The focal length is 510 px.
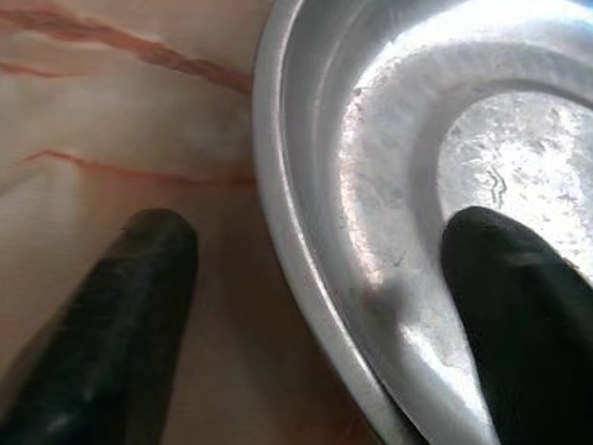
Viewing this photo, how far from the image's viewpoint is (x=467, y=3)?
0.527 feet

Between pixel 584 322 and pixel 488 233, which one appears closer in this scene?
pixel 584 322

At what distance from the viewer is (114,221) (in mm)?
114

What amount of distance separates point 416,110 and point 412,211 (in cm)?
3.4

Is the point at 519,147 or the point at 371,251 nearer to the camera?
the point at 371,251

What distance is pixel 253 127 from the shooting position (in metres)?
0.096

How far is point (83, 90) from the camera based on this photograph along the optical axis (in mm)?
128

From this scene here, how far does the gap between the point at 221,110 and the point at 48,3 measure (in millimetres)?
60

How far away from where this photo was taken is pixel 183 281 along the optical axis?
3.31 inches

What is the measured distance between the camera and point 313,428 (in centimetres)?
10.2

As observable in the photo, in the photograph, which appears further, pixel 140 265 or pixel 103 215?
pixel 103 215

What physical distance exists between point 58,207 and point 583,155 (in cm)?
15.3

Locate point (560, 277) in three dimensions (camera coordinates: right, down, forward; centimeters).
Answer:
(3.8, 0.8, 7.2)

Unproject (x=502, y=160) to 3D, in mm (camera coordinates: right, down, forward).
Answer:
(61, -19, 148)

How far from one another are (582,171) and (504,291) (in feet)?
0.325

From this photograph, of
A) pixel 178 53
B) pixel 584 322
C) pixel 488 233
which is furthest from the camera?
pixel 178 53

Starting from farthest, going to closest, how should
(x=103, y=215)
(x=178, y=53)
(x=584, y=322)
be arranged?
(x=178, y=53) > (x=103, y=215) > (x=584, y=322)

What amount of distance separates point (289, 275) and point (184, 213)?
46mm

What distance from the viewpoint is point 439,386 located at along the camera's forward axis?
10.9 centimetres

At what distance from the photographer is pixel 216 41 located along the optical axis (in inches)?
5.67

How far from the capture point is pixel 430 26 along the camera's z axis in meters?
0.156

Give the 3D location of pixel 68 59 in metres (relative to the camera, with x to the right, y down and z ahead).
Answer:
(-0.061, -0.043, 0.131)

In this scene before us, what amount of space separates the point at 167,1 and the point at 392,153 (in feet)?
0.268
